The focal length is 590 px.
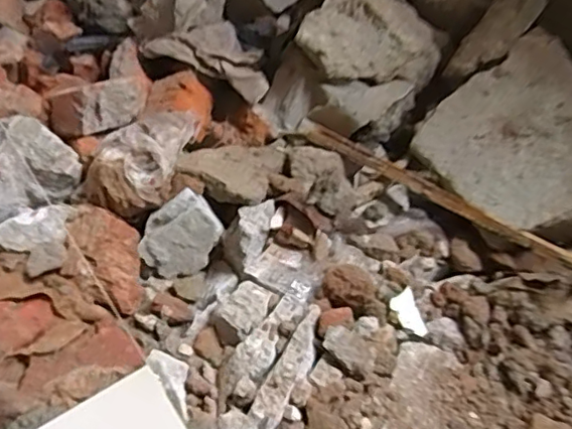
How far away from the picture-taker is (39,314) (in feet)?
1.415

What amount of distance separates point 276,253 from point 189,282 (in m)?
0.076

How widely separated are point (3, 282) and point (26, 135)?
0.136 metres

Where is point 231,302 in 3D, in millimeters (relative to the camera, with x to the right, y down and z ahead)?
(-40, 65, 434)

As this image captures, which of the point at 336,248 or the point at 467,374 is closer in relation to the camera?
the point at 467,374

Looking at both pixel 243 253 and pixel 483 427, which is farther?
pixel 243 253

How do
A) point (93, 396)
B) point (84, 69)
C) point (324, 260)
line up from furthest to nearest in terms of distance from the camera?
point (84, 69)
point (324, 260)
point (93, 396)

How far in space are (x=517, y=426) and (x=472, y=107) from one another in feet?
0.884

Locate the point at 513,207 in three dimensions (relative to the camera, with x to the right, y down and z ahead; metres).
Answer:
(0.185, -0.005, 0.467)

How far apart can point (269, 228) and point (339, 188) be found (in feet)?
0.217

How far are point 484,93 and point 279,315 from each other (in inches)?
10.70

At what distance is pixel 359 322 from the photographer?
1.383ft

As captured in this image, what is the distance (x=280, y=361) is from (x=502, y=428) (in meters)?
0.160

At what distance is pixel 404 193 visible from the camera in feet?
1.725

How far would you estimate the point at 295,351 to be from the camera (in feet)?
1.328

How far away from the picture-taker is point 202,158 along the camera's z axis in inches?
20.10

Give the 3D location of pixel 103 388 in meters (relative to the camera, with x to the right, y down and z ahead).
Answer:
(-0.114, 0.109, 0.376)

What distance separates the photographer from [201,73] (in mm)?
570

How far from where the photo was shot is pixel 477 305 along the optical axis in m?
0.435

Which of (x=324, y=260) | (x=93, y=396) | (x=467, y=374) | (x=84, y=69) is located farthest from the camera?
(x=84, y=69)

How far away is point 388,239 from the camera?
1.590ft

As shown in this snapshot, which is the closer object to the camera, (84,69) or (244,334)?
(244,334)

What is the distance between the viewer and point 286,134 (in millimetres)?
559
